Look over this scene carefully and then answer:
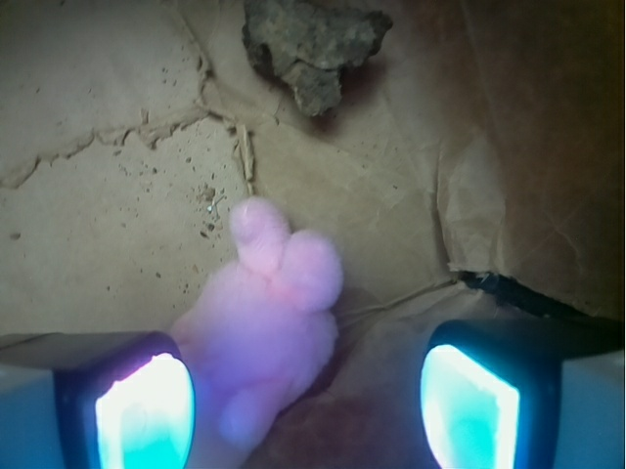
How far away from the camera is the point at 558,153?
96mm

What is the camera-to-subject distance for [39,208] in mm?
117

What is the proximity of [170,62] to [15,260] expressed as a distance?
0.325 ft

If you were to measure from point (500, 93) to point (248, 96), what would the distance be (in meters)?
0.094

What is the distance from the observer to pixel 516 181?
111mm

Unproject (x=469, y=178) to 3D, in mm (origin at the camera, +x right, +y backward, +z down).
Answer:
(67, -124, -24)

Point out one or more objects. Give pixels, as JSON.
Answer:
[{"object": "bunny", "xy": [264, 321]}]

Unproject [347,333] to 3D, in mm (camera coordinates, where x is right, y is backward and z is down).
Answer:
(21, -133, 40)

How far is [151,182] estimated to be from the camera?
0.417ft

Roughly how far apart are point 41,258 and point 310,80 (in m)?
0.120

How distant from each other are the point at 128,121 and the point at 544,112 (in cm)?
14.8

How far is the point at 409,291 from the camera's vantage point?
136 millimetres

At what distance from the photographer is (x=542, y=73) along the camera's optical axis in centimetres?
9.2

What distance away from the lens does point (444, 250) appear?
0.441 ft

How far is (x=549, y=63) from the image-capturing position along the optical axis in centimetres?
8.9

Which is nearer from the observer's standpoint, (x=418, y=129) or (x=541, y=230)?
(x=541, y=230)
